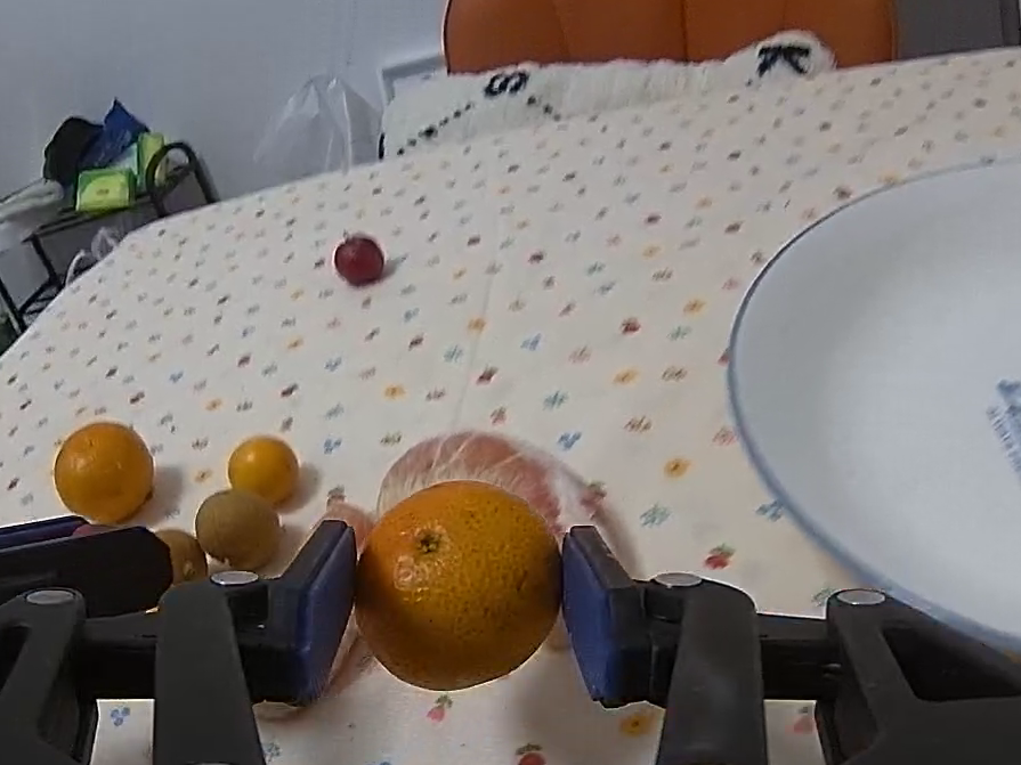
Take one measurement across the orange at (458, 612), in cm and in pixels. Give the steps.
True span ≈ 3.4 cm
Opposite edges: (458, 480), (458, 690)
Span in pixels = 690 − 480 = 210 px
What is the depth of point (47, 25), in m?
1.788
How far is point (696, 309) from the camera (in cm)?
30.8
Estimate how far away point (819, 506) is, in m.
0.178
